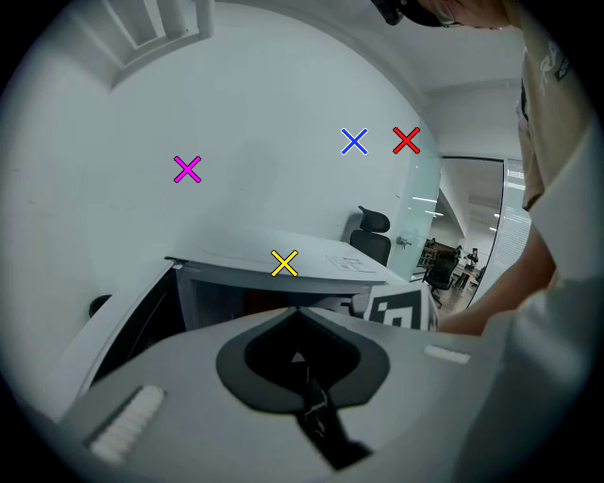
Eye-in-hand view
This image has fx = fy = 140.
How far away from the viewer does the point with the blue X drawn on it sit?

Its depth is about 846 mm.

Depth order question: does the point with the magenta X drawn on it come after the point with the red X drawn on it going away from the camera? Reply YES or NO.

NO.

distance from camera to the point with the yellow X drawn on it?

About 217 mm from the camera.

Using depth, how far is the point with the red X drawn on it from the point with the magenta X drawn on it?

roughly 1782 mm

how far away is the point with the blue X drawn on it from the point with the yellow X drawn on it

Estimated: 1034 mm.

